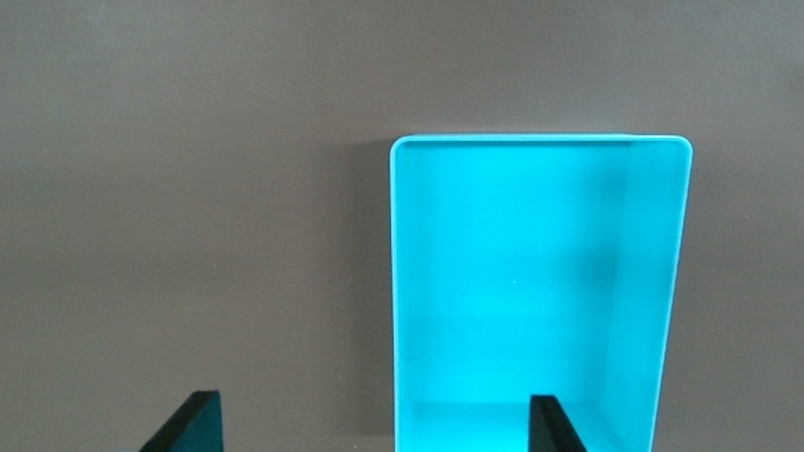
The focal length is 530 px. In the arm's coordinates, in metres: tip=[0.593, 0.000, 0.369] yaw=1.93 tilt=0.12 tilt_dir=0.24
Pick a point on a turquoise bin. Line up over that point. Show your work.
Turquoise bin: pixel (536, 241)
Going straight down, the gripper lands at: (405, 189)
Gap right in the image ≈ 0.134 m
Gap up in the image ≈ -0.056 m
Image right, in the arm's axes = (cos(yaw), sin(yaw)) = (cos(1.93), sin(1.93)) = (-0.352, 0.936)
Image up, in the arm's axes = (-sin(yaw), cos(yaw)) = (-0.936, -0.352)
Move = gap right * image right + gap up * image up = 0.134 * (-0.352, 0.936) + (-0.056) * (-0.936, -0.352) = (0.005, 0.145) m
New position = tip + move = (0.593, 0.000) + (0.005, 0.145) = (0.598, 0.145) m
Length of the move = sqrt(0.005^2 + 0.145^2) = 0.145 m
Lined up before the move (within 0.02 m)? 0.145 >= 0.02, so no
